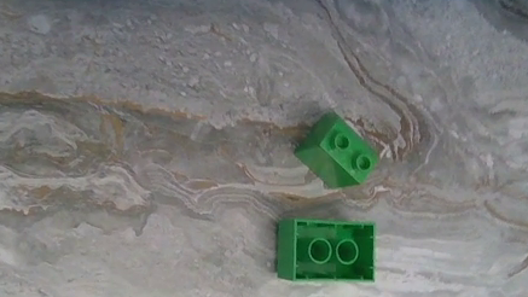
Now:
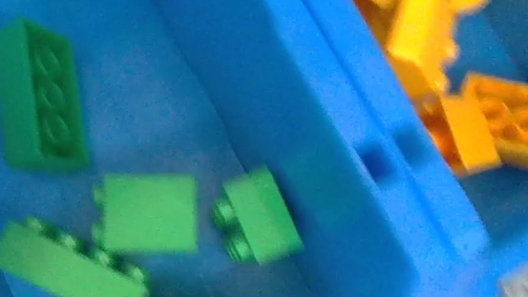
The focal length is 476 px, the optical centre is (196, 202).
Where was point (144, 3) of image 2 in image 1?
out of view
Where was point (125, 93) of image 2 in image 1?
out of view
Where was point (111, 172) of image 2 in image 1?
out of view
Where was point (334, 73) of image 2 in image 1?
out of view
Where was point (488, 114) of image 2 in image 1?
out of view
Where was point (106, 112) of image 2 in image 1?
out of view
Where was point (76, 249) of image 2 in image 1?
out of view
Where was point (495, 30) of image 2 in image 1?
out of view
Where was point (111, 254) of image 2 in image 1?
out of view
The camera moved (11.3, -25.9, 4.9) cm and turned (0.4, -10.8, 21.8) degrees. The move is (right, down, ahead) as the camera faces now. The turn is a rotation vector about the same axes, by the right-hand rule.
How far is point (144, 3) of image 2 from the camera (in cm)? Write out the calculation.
Same point in image 1: out of view, so can't triangulate
Estimated depth ≈ 24.2 cm
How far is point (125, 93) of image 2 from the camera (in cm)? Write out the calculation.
Same point in image 1: out of view, so can't triangulate
Estimated depth ≈ 23.6 cm
